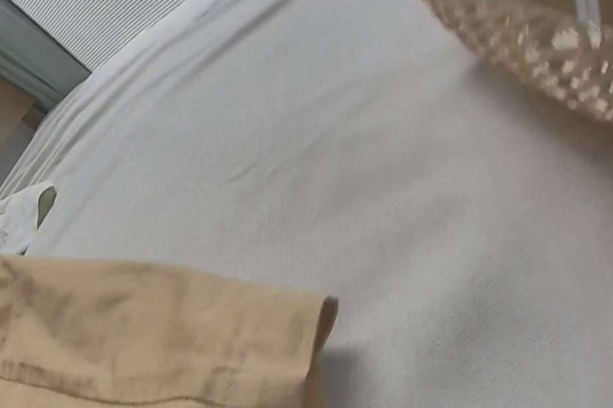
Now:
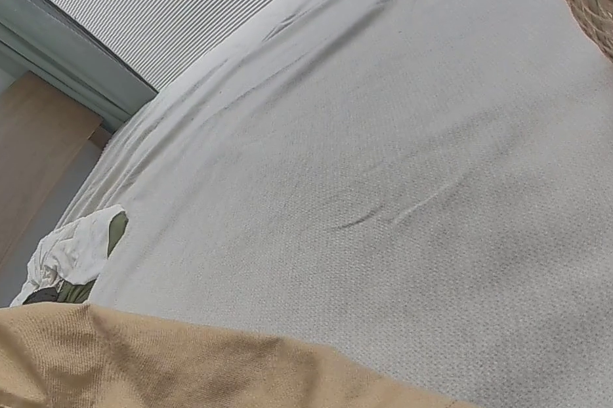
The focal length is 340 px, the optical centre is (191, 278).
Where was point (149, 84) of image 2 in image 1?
[83, 65]
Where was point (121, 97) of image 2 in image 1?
[54, 77]
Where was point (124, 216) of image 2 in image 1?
[52, 191]
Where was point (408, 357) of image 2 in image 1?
[265, 274]
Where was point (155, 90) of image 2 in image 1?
[89, 71]
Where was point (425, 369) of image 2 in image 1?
[277, 282]
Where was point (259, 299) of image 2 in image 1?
[159, 246]
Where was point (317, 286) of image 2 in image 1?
[203, 230]
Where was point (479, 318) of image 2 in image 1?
[319, 239]
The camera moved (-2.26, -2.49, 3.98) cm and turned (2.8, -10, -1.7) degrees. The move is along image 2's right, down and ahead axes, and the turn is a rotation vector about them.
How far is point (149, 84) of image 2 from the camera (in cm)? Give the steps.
Match in image 1: (83, 65)
Lens distortion: too large to triangulate
Estimated depth ~ 126.6 cm
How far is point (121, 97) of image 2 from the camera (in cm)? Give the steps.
Match in image 1: (54, 77)
Lens distortion: too large to triangulate
Estimated depth ~ 125.3 cm
